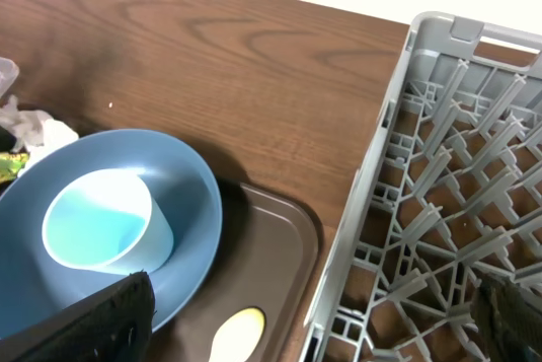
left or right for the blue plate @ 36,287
Left.
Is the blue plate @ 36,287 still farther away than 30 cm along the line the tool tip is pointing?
No.
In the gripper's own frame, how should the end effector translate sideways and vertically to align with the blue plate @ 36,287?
24.1 cm left; 13.3 cm down.
